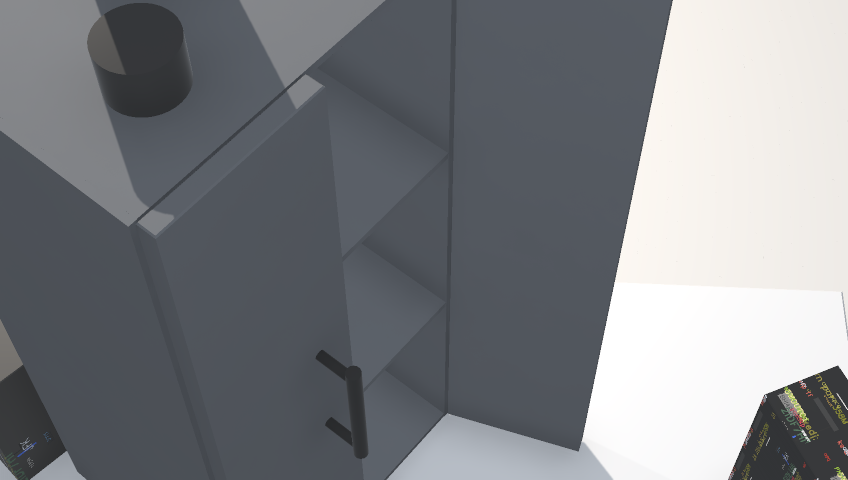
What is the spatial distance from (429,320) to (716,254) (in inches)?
44.29

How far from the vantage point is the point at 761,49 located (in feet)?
7.747

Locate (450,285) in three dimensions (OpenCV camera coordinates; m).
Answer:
(0.021, 0.036, 1.091)

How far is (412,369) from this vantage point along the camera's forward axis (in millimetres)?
1247

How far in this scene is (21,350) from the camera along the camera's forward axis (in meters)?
1.046

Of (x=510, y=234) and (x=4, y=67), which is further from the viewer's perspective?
(x=510, y=234)

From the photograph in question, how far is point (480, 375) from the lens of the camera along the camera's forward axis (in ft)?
3.908

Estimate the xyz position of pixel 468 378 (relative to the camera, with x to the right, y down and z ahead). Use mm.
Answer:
(38, 119, 1202)

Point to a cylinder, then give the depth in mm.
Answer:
(140, 59), 690 mm

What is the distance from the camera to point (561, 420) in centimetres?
121.1

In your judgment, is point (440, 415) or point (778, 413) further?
point (440, 415)

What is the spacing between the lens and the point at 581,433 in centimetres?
121.9

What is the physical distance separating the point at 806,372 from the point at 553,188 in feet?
1.545

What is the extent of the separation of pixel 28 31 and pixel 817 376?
0.632 m

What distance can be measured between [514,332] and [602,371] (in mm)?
211

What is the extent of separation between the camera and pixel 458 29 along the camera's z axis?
84.3 centimetres

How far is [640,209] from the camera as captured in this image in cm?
217.9

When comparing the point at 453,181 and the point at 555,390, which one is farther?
the point at 555,390
